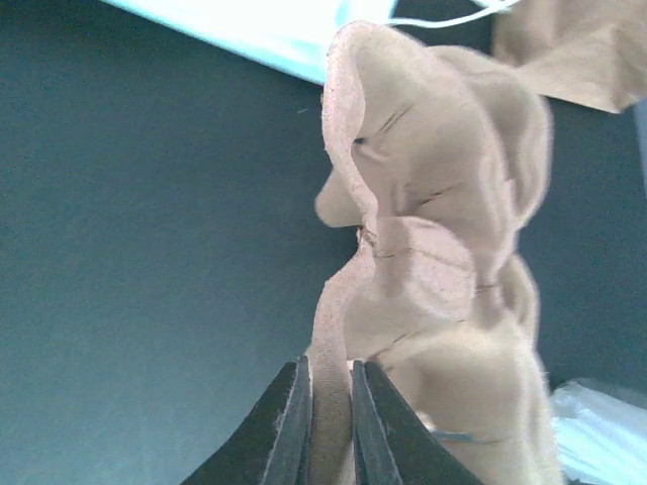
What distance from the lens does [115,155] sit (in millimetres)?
249

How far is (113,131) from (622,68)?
364mm

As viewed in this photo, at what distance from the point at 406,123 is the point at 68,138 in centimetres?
20.8

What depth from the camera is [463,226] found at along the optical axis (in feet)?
0.668

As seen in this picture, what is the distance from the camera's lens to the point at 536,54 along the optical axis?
293mm

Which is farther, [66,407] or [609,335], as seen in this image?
[609,335]

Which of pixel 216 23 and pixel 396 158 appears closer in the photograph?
pixel 396 158

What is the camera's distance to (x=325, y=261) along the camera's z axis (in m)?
0.269

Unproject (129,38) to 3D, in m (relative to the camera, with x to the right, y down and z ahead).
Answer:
(-0.125, -0.136, 0.259)

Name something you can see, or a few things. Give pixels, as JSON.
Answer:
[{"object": "tan cup carrier", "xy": [435, 264]}]

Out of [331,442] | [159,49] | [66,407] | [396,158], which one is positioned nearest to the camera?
[331,442]

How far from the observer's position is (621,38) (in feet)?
0.901

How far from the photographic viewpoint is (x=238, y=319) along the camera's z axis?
25.3 cm

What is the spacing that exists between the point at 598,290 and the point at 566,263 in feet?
0.117

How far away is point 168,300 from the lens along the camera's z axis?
9.69 inches

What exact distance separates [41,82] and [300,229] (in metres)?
0.187

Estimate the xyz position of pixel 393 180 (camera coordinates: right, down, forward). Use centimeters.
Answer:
(3.7, -3.2, 19.8)

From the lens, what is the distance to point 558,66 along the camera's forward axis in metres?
0.297
